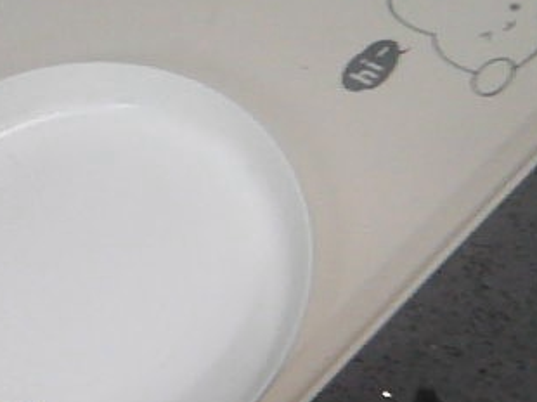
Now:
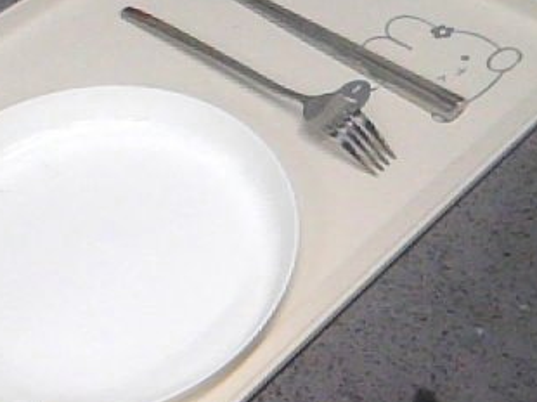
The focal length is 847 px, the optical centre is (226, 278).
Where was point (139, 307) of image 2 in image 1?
[128, 343]
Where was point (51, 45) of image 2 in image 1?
out of view
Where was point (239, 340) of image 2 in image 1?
[244, 389]
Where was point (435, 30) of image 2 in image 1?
out of view
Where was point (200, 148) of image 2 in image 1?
[194, 137]
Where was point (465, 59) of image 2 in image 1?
[514, 9]
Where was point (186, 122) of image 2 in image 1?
[177, 105]
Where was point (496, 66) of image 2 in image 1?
out of view
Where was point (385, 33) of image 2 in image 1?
out of view
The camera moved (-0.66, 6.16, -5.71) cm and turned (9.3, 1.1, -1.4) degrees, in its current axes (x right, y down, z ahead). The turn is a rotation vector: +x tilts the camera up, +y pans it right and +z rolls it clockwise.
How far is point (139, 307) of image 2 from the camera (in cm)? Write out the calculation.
Match in image 1: (128, 343)
Lens distortion: small
With the camera's turn undone = (128, 343) rotated by (-9.3, -1.1, 1.4) degrees = (105, 482)
Disparity in y = 482 − 307 = 175 px
Pixels from centre = 482 − 278 = 204 px
Depth = (focal length × move down − pixels from centre × move ahead) ÷ disparity = (847 × 6.16 − 204 × (-5.71)) ÷ 175 = (5217.52 − (-1164.84)) ÷ 175 = 6382.36 ÷ 175 = 36.5 cm
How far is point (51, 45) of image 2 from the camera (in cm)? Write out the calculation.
Match in image 1: out of view, so can't triangulate
Estimated depth ≈ 47.6 cm
